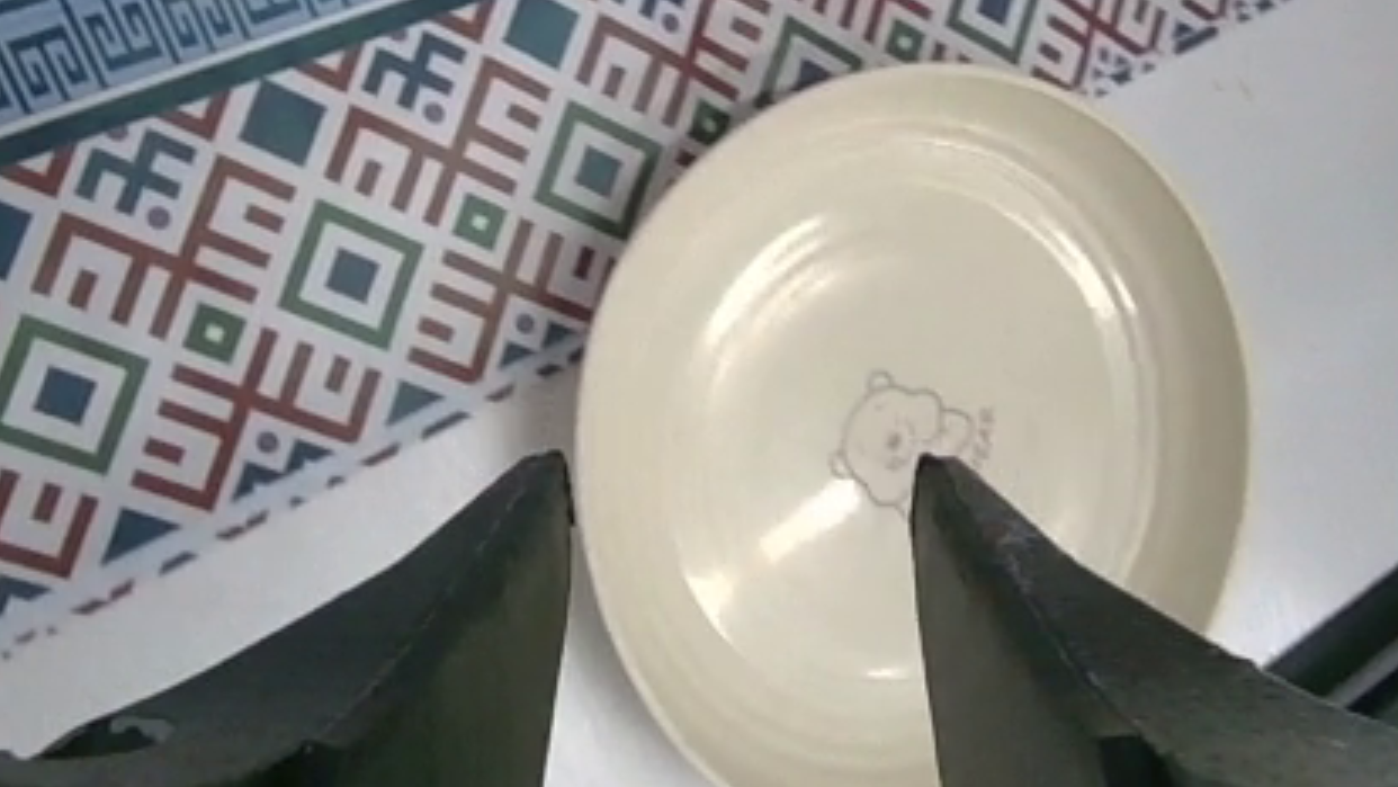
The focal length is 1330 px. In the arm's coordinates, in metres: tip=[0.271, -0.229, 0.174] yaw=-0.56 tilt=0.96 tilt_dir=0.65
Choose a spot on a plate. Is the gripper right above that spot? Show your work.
Plate: pixel (923, 258)
Spot straight below the gripper: (416, 399)
Error right in the picture ≈ 0.133 m
Error up in the picture ≈ 0.034 m
Picture right, in the arm's axes = (cos(yaw), sin(yaw)) = (cos(-0.56), sin(-0.56)) = (0.847, -0.531)
Picture up, in the arm's axes = (-sin(yaw), cos(yaw)) = (0.531, 0.847)
Move = error right × picture right + error up × picture up = 0.133 × (0.847, -0.531) + 0.034 × (0.531, 0.847) = (0.131, -0.042) m
Target = tip + move = (0.271, -0.229) + (0.131, -0.042) = (0.402, -0.271) m
Length of the move = √(0.131² + (-0.042)²) = 0.138 m
Lined up (within 0.02 m)? 0.138 ≥ 0.02, so no
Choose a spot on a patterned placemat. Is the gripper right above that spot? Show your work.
Patterned placemat: pixel (119, 190)
Spot straight below the gripper: (416, 399)
Error right in the picture ≈ -0.060 m
Error up in the picture ≈ 0.045 m
Picture right, in the arm's axes = (cos(yaw), sin(yaw)) = (cos(-0.56), sin(-0.56)) = (0.847, -0.531)
Picture up, in the arm's axes = (-sin(yaw), cos(yaw)) = (0.531, 0.847)
Move = error right × picture right + error up × picture up = -0.060 × (0.847, -0.531) + 0.045 × (0.531, 0.847) = (-0.027, 0.070) m
Target = tip + move = (0.271, -0.229) + (-0.027, 0.070) = (0.244, -0.159) m
Length of the move = √((-0.027)² + 0.070²) = 0.075 m
Lined up (within 0.02 m)? 0.075 ≥ 0.02, so no
